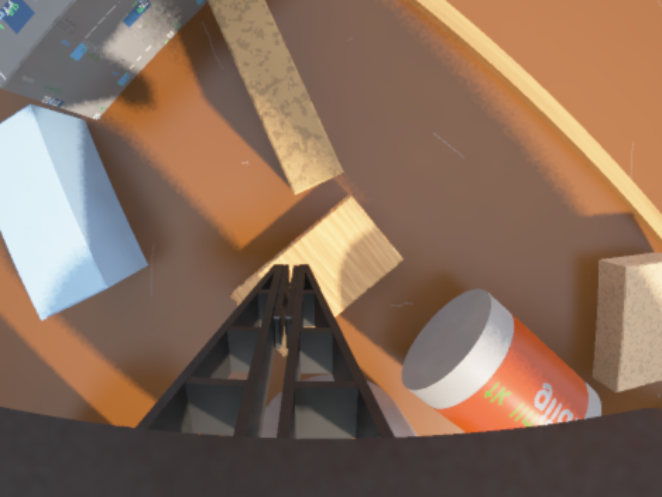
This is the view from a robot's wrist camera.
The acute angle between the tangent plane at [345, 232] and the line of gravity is 90°.
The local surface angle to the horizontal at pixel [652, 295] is 0°.
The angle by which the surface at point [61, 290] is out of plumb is 90°.
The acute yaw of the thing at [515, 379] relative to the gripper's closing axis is 41°.
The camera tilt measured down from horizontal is 82°.
